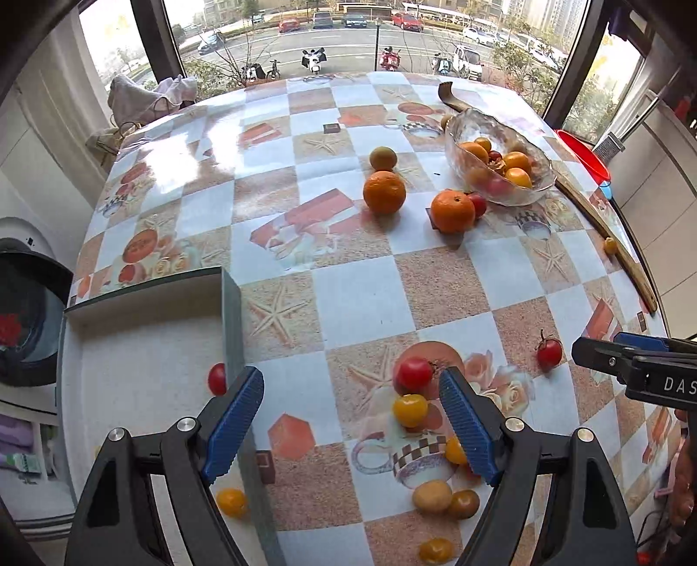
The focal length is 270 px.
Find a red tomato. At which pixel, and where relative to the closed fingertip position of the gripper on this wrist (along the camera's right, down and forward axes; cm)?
(218, 379), offset (-8.6, 1.9, 2.3)

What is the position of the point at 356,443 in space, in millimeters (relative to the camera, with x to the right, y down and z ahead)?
(4, 96, 159)

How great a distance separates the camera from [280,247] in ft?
0.704

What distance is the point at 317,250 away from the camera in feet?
0.700

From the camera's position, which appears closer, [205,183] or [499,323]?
[499,323]

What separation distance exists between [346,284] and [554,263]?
0.209 meters

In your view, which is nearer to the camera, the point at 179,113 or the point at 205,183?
the point at 205,183

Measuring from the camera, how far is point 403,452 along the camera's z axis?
0.156 meters

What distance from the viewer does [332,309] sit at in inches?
7.65

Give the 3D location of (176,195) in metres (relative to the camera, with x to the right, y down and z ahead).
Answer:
(-0.200, -0.117, 0.244)

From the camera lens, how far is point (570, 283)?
204 millimetres

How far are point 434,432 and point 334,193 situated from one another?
21.6 cm

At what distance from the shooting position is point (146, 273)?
0.206m

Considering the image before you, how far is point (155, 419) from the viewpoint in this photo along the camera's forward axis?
0.153 meters

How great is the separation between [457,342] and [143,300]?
255 millimetres

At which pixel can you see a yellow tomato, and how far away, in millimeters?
[410,409], 152 millimeters

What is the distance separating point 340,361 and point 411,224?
131 mm

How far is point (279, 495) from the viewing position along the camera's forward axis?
142 millimetres
